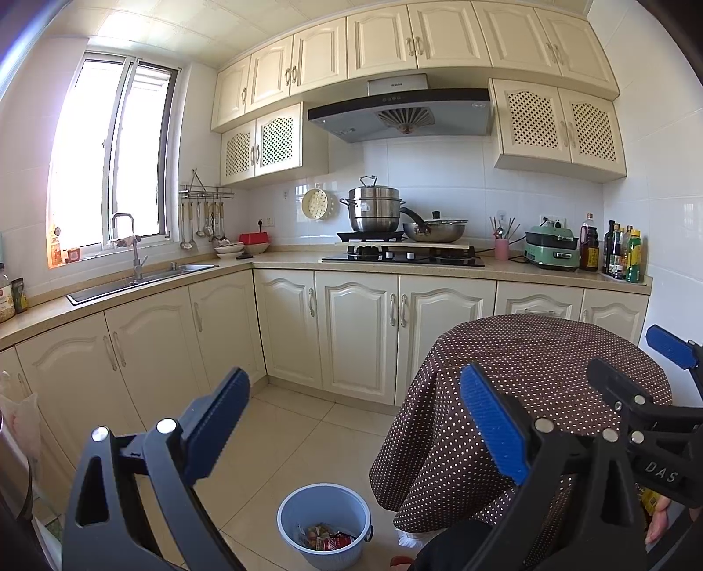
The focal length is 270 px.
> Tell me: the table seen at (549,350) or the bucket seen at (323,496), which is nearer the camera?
The table.
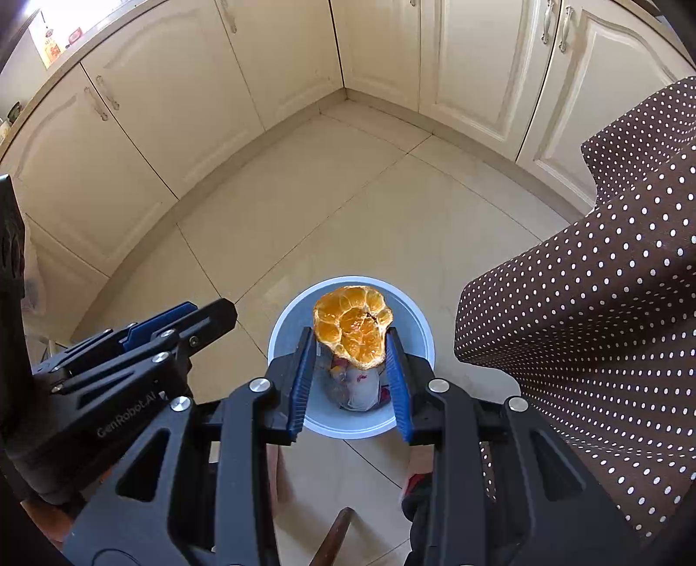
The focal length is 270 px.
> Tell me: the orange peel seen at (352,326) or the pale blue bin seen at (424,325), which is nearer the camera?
The orange peel.
